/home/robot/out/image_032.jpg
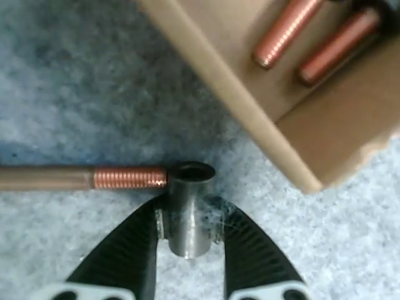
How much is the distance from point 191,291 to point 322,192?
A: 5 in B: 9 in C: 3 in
C
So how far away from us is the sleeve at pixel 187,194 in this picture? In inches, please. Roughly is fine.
4 in
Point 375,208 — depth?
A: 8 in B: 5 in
B
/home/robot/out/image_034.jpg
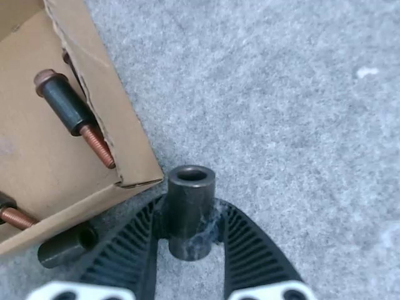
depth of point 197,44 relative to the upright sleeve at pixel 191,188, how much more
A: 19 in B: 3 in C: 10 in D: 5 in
B
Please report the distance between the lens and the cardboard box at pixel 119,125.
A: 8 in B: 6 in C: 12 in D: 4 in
B
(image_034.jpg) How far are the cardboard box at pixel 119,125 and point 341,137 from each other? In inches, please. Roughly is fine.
5 in
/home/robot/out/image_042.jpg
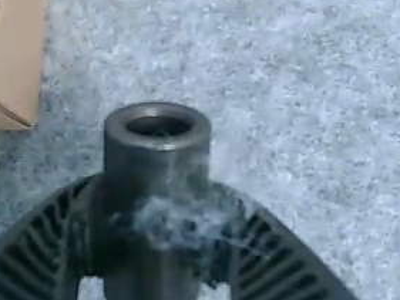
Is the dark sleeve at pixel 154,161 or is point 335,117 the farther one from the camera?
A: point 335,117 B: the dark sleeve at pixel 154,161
A
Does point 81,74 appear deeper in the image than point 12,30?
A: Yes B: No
A
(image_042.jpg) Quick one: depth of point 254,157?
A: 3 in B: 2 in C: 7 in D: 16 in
C
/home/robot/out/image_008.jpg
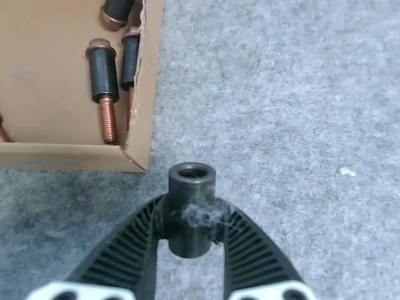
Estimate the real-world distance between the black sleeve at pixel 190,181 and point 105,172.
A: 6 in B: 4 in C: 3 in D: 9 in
B
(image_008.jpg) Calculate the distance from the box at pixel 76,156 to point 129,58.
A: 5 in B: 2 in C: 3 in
C
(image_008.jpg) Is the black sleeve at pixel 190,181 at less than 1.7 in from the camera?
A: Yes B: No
B
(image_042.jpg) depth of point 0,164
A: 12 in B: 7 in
B
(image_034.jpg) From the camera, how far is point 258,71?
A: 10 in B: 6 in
B
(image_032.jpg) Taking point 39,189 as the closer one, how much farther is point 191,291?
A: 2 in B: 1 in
B
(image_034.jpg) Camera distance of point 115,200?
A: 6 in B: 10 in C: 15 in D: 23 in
A
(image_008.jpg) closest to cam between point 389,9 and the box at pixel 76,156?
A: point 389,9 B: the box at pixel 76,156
B
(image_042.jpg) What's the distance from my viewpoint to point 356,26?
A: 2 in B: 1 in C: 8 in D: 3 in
C
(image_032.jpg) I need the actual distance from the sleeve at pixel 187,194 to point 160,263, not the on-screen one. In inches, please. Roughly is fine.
2 in
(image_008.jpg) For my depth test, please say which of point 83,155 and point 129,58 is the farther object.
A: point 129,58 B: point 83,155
A
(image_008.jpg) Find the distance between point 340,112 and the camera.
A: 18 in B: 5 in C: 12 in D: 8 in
D
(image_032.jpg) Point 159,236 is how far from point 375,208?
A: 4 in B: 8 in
A
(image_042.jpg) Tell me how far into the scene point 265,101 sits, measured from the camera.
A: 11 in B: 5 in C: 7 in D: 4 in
C
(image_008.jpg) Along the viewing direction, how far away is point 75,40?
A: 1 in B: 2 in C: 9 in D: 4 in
C
